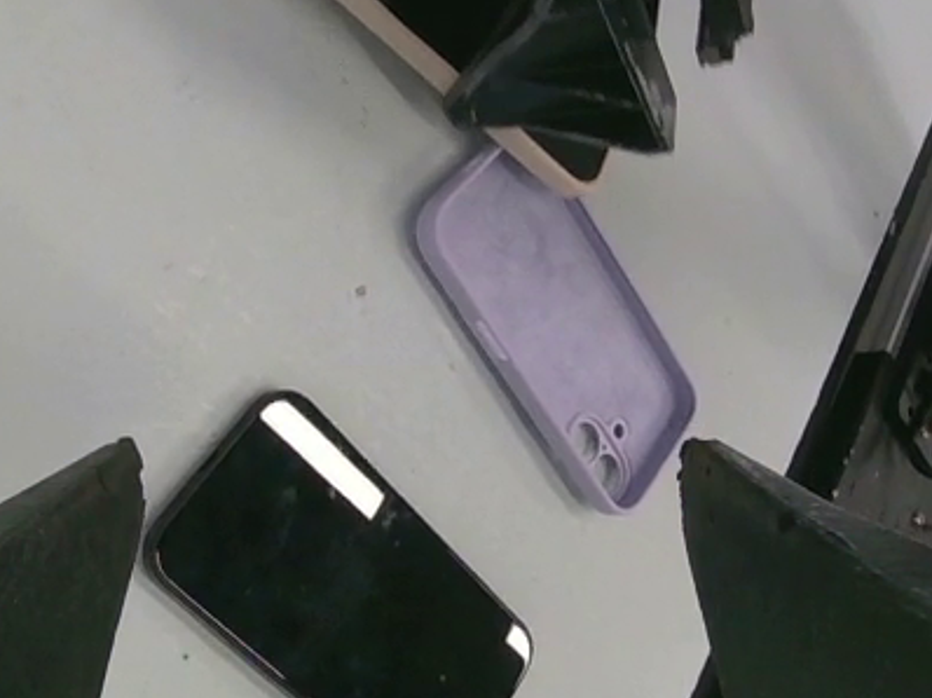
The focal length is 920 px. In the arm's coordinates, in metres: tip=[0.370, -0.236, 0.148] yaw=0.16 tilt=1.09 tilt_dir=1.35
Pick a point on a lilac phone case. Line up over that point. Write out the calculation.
Lilac phone case: at (521, 263)
Spot straight below the gripper: (136, 448)
Gap right in the image ≈ 0.146 m
Gap up in the image ≈ 0.068 m
Image right, in the arm's axes = (cos(yaw), sin(yaw)) = (cos(0.16), sin(0.16)) = (0.987, 0.159)
Image up, in the arm's axes = (-sin(yaw), cos(yaw)) = (-0.159, 0.987)
Move = gap right * image right + gap up * image up = 0.146 * (0.987, 0.159) + 0.068 * (-0.159, 0.987) = (0.133, 0.090) m
Target = tip + move = (0.370, -0.236) + (0.133, 0.090) = (0.503, -0.146) m
Distance to move = sqrt(0.133^2 + 0.090^2) = 0.161 m
Already lined up (within 0.02 m)? 0.161 >= 0.02, so no
